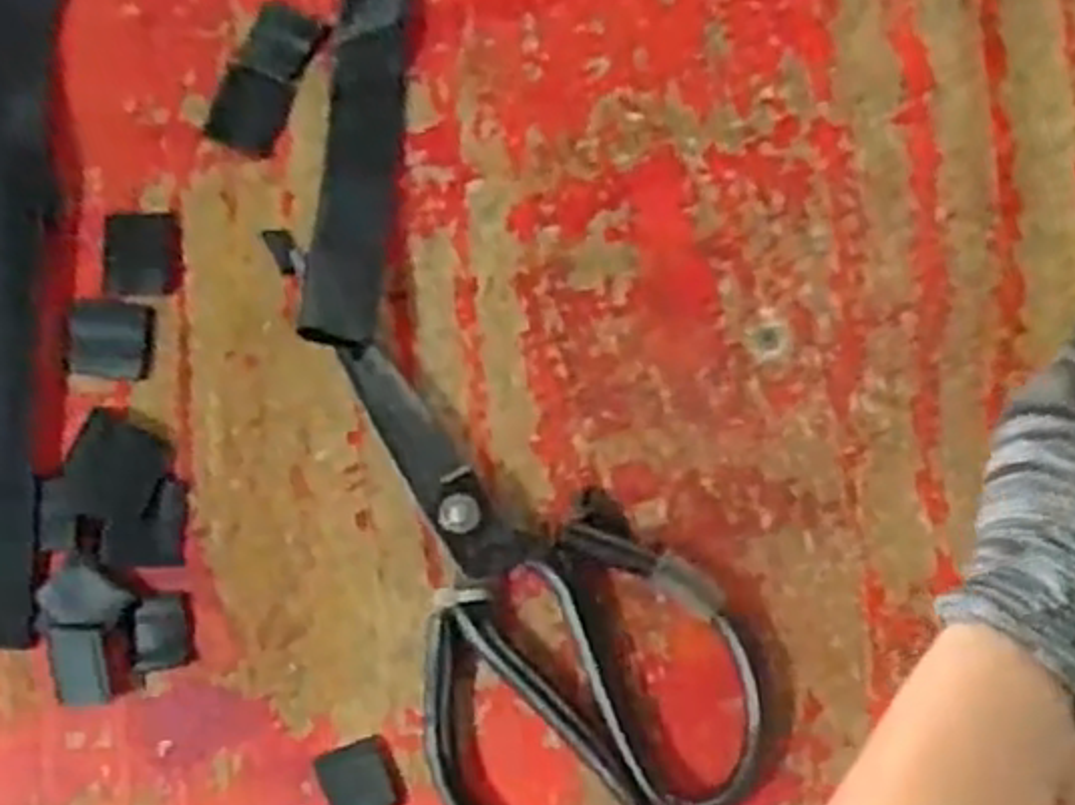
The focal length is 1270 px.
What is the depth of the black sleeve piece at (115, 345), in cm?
44.3
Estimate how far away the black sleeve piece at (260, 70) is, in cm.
44.3
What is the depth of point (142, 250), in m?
0.440
